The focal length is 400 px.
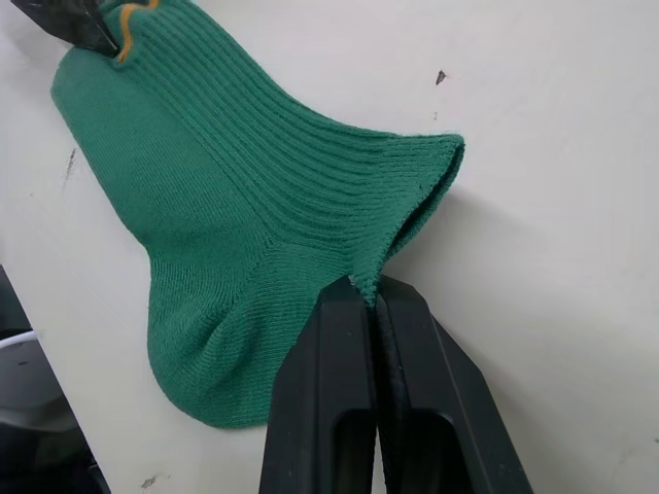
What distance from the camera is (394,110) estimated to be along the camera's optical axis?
145 millimetres

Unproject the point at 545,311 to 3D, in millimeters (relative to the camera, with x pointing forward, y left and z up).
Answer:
(104, -56, -17)

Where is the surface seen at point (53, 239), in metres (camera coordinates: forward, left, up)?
(0.165, 0.114, 0.002)

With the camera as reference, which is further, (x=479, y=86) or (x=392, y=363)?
(x=479, y=86)

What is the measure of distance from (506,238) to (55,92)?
0.654ft

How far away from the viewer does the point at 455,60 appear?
0.15m

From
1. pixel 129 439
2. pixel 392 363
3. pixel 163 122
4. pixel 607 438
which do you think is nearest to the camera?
pixel 392 363

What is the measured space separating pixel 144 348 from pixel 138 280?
26 millimetres

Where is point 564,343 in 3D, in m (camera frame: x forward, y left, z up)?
(0.100, -0.059, -0.025)

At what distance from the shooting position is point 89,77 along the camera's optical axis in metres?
0.18

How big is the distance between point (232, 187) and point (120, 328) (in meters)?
0.06

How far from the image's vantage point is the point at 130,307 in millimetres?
138

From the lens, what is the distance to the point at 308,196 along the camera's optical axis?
0.397 ft

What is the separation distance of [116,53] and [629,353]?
0.22m

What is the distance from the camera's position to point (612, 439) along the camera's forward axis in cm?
9.0

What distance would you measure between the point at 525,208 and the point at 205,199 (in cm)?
9.9

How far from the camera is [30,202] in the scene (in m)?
0.18

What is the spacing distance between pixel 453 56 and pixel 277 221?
0.09m

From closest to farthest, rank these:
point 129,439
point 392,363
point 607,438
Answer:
point 392,363
point 607,438
point 129,439

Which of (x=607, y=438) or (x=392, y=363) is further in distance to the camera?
(x=607, y=438)

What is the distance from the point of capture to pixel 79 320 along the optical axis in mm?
142

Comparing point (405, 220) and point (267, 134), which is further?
point (267, 134)

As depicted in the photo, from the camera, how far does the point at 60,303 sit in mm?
148
